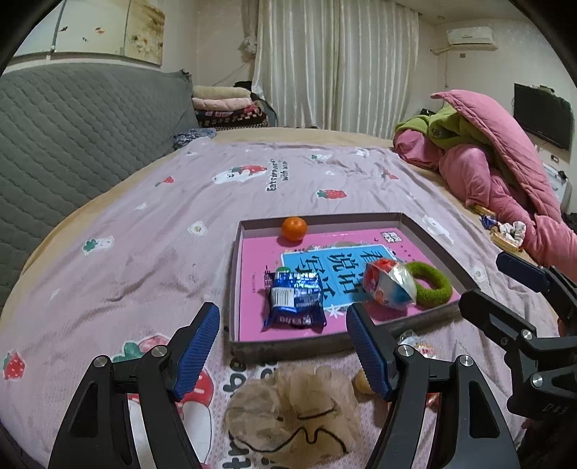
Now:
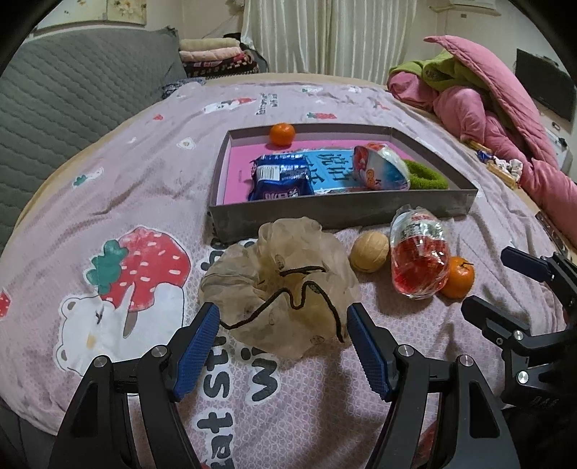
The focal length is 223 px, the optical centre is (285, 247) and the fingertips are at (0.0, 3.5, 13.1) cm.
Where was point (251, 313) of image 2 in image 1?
[273, 443]
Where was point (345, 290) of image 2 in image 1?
[349, 416]
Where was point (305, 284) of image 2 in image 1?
[318, 429]
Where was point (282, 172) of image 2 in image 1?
[296, 297]
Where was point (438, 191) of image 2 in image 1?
[440, 307]
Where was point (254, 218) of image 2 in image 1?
[271, 345]
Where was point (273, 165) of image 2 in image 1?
[287, 287]
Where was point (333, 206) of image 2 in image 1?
[343, 338]
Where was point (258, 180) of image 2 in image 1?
[274, 306]
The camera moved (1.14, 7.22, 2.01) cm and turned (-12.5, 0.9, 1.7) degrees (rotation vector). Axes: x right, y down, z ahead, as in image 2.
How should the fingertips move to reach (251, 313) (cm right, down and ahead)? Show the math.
In image 1: (273, 443)
Lens distortion: too large to triangulate
Depth ~ 11.1 cm
Right of the camera = (x - centre x) * depth / focal length = (251 - 285) * 11.1 / 223 = -1.7 cm
Down from the camera = (y - centre y) * depth / focal length = (313 - 247) * 11.1 / 223 = 3.3 cm
From the fingertips = (right, down, depth) - fingertips = (-1.7, 3.3, 11.1) - (0.0, 3.5, 13.1) = (-1.7, -0.2, -2.0) cm
If I closed now, would that point be between the fingertips? yes
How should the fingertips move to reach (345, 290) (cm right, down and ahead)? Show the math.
In image 1: (349, 416)
Lens distortion: too large to triangulate
Depth ~ 12.2 cm
Right of the camera = (x - centre x) * depth / focal length = (345 - 285) * 12.2 / 223 = 3.3 cm
Down from the camera = (y - centre y) * depth / focal length = (290 - 247) * 12.2 / 223 = 2.4 cm
From the fingertips = (right, down, depth) - fingertips = (3.3, 2.4, 12.2) - (0.0, 3.5, 13.1) = (3.3, -1.1, -0.9) cm
If I closed now, would that point be between the fingertips? maybe
